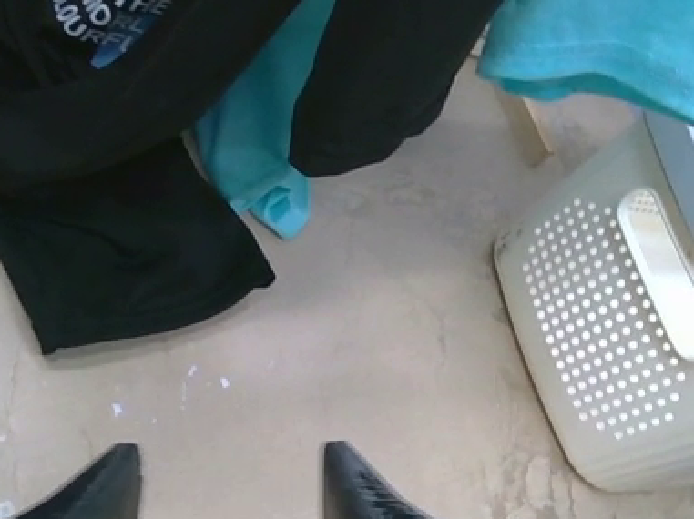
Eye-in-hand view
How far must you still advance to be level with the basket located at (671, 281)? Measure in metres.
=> 0.239 m
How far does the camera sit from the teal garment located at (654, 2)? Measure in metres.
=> 0.292 m
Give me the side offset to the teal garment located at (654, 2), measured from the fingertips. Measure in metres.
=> right 0.170 m
